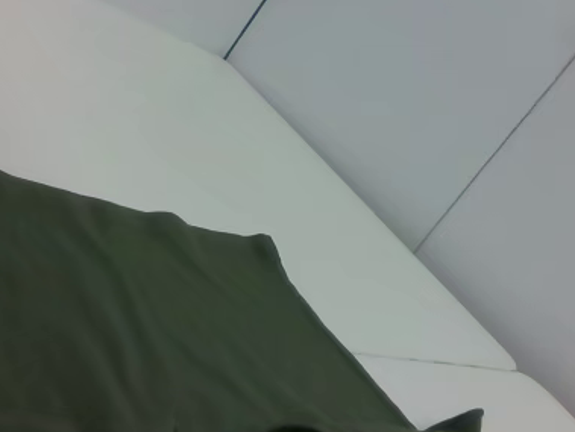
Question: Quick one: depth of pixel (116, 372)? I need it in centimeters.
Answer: Pixel (116, 372) is at a depth of 46.5 cm.

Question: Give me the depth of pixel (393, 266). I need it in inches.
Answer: Relative to the camera, pixel (393, 266) sits at a depth of 37.2 in.

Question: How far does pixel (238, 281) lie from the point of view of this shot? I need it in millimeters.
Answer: The camera is separated from pixel (238, 281) by 656 mm.

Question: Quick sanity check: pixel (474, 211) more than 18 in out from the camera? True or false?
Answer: true

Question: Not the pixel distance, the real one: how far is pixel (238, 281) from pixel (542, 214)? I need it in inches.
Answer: The straight-line distance between pixel (238, 281) and pixel (542, 214) is 17.9 in.

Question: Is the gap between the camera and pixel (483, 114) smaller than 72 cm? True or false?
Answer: false

